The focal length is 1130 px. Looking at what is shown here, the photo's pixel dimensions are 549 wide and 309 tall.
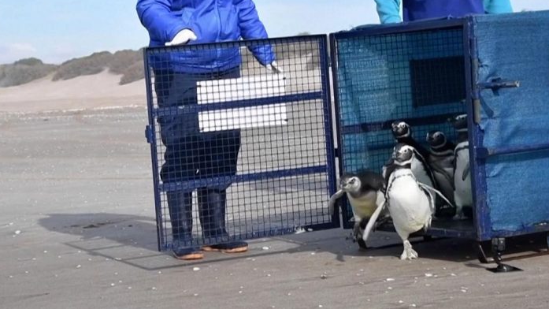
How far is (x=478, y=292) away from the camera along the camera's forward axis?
6.45m

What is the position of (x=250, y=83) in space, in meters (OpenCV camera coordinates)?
(-0.16, -0.49, 7.80)

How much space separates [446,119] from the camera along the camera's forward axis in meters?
8.48

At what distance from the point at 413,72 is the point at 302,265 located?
1.73m

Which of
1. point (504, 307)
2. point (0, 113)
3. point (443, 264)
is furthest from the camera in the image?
point (0, 113)

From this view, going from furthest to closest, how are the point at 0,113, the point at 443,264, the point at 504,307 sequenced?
the point at 0,113, the point at 443,264, the point at 504,307

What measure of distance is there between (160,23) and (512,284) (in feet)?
9.90

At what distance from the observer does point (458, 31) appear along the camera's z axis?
829 centimetres

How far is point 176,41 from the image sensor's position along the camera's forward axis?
7.72 metres

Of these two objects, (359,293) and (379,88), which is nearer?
(359,293)

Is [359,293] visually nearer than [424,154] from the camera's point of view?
Yes

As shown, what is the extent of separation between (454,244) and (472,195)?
3.83ft

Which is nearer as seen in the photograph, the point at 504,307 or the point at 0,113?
the point at 504,307

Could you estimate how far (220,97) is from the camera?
7.70 meters

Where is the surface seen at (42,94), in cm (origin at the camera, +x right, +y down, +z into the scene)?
(-1069, -277, 5207)

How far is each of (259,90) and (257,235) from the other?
3.30 feet

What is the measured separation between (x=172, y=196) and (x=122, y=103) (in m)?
31.3

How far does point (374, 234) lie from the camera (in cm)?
883

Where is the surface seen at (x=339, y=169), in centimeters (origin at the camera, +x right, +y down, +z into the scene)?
(47, 11, 817)

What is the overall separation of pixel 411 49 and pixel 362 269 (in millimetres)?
1847

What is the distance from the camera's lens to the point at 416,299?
6349 millimetres

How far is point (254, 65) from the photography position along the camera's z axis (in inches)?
327

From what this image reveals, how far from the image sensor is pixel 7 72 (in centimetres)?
6760
